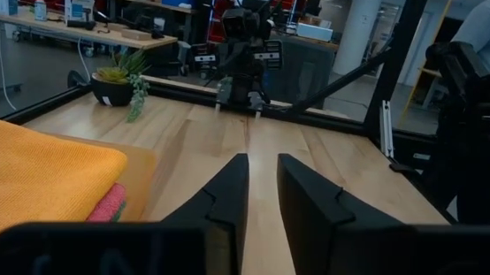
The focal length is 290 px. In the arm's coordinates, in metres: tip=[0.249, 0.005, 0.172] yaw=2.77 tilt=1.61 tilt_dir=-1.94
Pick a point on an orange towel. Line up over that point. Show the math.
Orange towel: pixel (34, 176)
Where the gripper would land: below the image
Error right in the image ≈ -0.174 m
Error up in the image ≈ 0.123 m
Image right, in the arm's axes = (cos(yaw), sin(yaw)) = (cos(2.77), sin(2.77)) = (-0.932, 0.363)
Image up, in the arm's axes = (-sin(yaw), cos(yaw)) = (-0.363, -0.932)
Move = error right × image right + error up × image up = -0.174 × (-0.932, 0.363) + 0.123 × (-0.363, -0.932) = (0.118, -0.178) m
New position = tip + move = (0.249, 0.005) + (0.118, -0.178) = (0.367, -0.173) m
Length of the move = √(0.118² + (-0.178)²) = 0.214 m
Lined up before the move (within 0.02 m)? 0.214 ≥ 0.02, so no
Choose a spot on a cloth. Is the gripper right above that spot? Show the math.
Cloth: pixel (109, 205)
Where the gripper would land: below the image
Error right in the image ≈ -0.109 m
Error up in the image ≈ 0.129 m
Image right, in the arm's axes = (cos(yaw), sin(yaw)) = (cos(2.77), sin(2.77)) = (-0.932, 0.363)
Image up, in the arm's axes = (-sin(yaw), cos(yaw)) = (-0.363, -0.932)
Move = error right × image right + error up × image up = -0.109 × (-0.932, 0.363) + 0.129 × (-0.363, -0.932) = (0.055, -0.160) m
New position = tip + move = (0.249, 0.005) + (0.055, -0.160) = (0.304, -0.155) m
Length of the move = √(0.055² + (-0.160)²) = 0.169 m
Lined up (within 0.02 m)? 0.169 ≥ 0.02, so no
